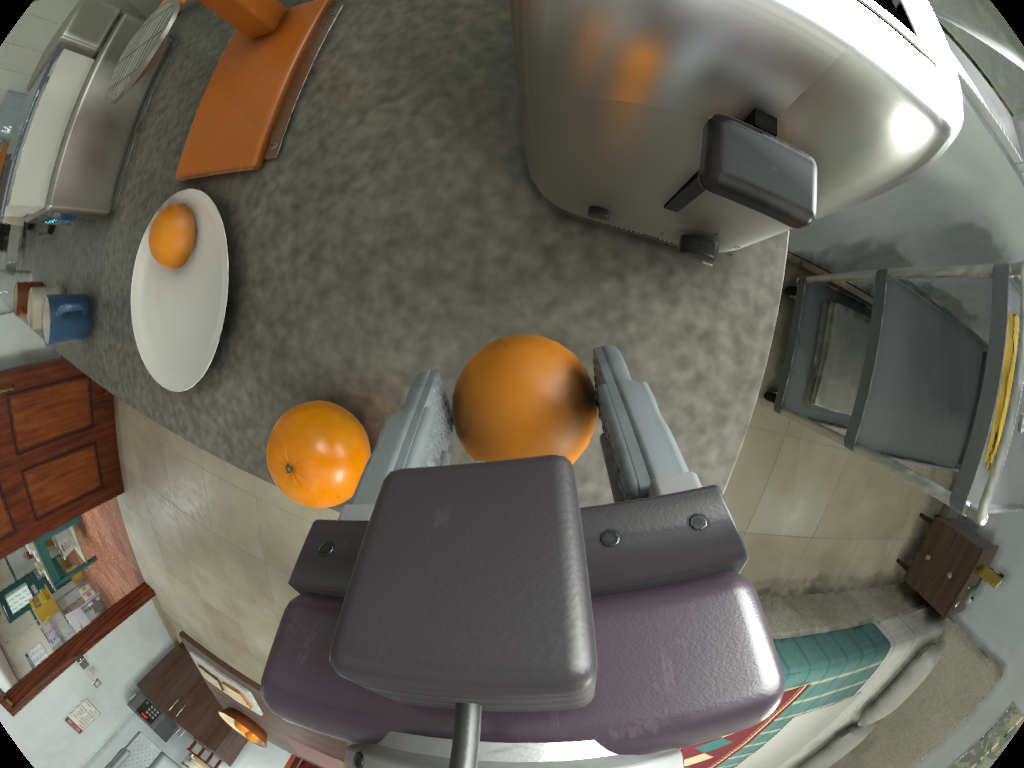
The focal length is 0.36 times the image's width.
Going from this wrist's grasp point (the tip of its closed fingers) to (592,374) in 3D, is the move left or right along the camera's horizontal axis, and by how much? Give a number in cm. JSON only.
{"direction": "right", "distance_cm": 5.0}

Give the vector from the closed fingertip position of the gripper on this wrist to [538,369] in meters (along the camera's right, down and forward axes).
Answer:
(0.007, -0.006, -0.018)

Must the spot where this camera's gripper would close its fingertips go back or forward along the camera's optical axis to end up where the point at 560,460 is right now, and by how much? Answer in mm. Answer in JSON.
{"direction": "back", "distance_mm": 104}

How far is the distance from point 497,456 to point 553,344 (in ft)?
0.170

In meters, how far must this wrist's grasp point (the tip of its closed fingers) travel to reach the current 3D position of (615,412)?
0.056

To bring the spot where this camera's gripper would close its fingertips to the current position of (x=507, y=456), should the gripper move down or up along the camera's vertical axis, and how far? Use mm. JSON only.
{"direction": "down", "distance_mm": 28}

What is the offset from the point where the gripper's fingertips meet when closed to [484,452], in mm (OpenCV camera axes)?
(-14, 27, -12)

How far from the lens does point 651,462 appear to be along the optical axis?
8.9 cm

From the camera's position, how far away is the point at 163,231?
210mm

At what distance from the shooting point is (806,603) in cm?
108.4

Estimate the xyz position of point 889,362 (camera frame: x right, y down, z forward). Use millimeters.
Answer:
(919, -52, 562)

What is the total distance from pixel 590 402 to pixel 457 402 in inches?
2.17

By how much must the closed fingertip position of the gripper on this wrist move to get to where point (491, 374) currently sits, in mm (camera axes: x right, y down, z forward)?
(-11, -4, -16)

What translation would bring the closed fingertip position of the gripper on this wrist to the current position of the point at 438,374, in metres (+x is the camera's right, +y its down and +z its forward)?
(-0.034, -0.005, -0.005)

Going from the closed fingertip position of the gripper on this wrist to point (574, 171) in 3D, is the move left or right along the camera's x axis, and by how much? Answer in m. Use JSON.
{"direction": "right", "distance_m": 0.025}

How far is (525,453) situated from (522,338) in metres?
0.048

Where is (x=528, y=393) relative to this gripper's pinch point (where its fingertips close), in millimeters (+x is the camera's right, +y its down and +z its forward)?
(3, 3, -21)

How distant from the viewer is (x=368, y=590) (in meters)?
0.039

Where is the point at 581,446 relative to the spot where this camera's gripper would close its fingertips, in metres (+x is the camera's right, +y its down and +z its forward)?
(0.026, 0.025, -0.007)

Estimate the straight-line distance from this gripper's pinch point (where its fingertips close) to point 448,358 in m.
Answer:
0.100
